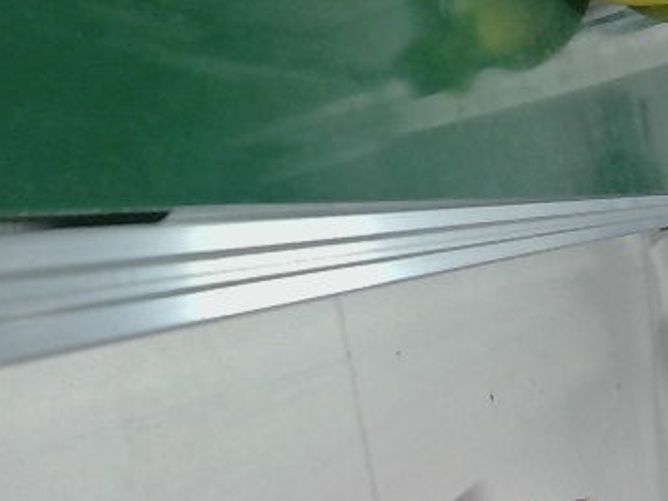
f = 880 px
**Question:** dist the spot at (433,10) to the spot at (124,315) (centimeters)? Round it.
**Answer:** 17 centimeters

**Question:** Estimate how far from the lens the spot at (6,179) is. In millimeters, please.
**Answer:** 130 millimeters

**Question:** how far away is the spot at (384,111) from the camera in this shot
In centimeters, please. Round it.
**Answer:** 24 centimeters

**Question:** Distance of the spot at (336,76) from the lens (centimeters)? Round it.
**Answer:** 22 centimeters

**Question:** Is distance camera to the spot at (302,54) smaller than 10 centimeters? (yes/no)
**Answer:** No

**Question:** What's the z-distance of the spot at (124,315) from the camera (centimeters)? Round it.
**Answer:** 15 centimeters

